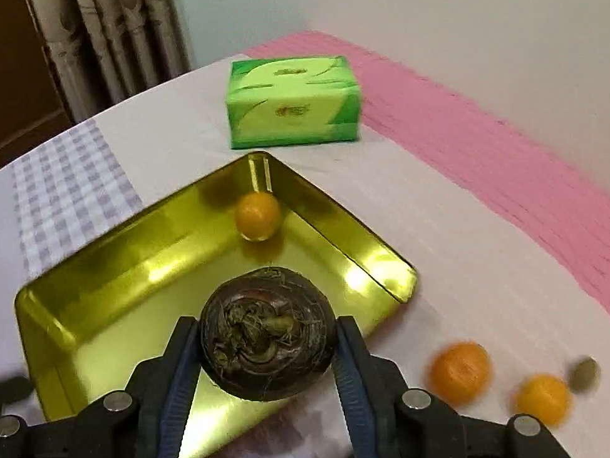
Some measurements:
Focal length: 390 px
**Moving straight from the camera at a steady speed, which of the orange at pixel (461, 372) or the dark brown round fruit at pixel (266, 327) would be reached sooner?**
The dark brown round fruit

**If this photo were mirrored horizontally, which would appear on the right, the dark brown round fruit at pixel (266, 327) or the orange at pixel (461, 372)?**
The dark brown round fruit

**Leave the rightmost of the two items and take the other. Which one gets taken, the dark brown round fruit at pixel (266, 327) or the orange at pixel (461, 372)?**
The dark brown round fruit

**Which way should the gold tray at pixel (106, 310) slide to reach the farther side edge of the photo, right or left?**
Right

**Of right or left, which half of the picture contains the part of the gold tray at pixel (106, 310)?**
Left

**Which of the dark brown round fruit at pixel (266, 327) or the orange at pixel (461, 372) could the wrist camera touch with a shorter straight move?**
The dark brown round fruit

